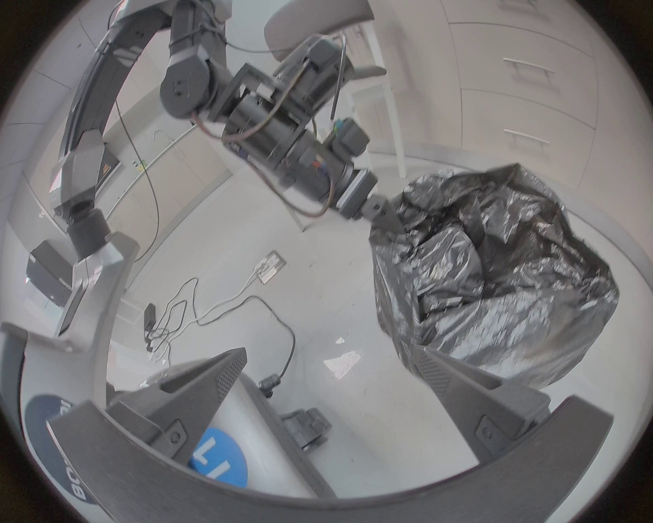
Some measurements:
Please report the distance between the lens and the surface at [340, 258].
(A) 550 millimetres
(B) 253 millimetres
(A) 550 millimetres
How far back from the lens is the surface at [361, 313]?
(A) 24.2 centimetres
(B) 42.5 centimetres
(B) 42.5 centimetres
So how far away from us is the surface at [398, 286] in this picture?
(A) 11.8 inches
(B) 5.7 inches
(B) 5.7 inches
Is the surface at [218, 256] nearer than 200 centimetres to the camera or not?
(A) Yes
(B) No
(A) Yes
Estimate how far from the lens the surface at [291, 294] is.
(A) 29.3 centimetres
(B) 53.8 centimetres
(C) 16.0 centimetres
(B) 53.8 centimetres
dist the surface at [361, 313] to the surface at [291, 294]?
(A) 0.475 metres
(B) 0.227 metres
(B) 0.227 metres
